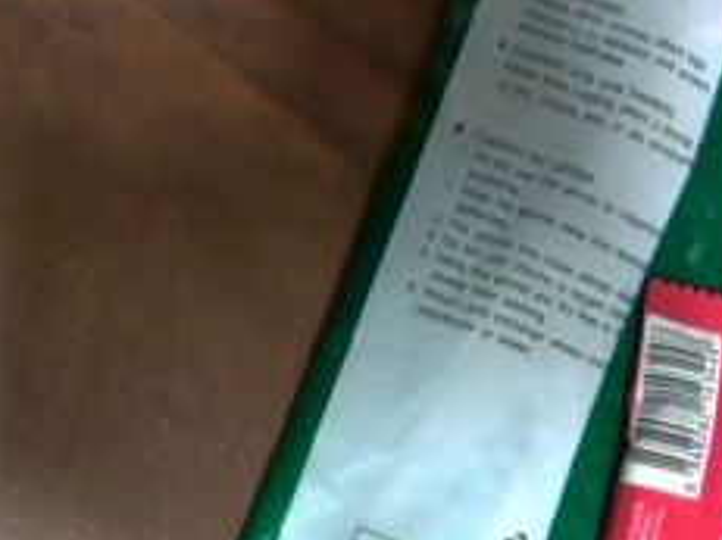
Q1. What is the depth value of the spot at pixel (301, 301)?
A1. about 20.3 cm

Q2. For the log: distance between the spot at pixel (661, 525) and the spot at pixel (439, 276)?
A2. about 6.3 cm

Q3. What's the straight distance from the spot at pixel (411, 294) over to the spot at pixel (239, 207)?
A3. about 3.8 cm

Q4. For the log: distance between the spot at pixel (301, 301) and the spot at pixel (695, 351)?
A4. about 7.7 cm

Q5. depth from camera for the spot at pixel (411, 294)
A5. about 19.7 cm

Q6. How far away does the spot at pixel (239, 207) sit from the point where this was shot?
A6. about 20.2 cm

Q7. What's the range from the camera to the spot at pixel (439, 276)?
A7. about 19.8 cm

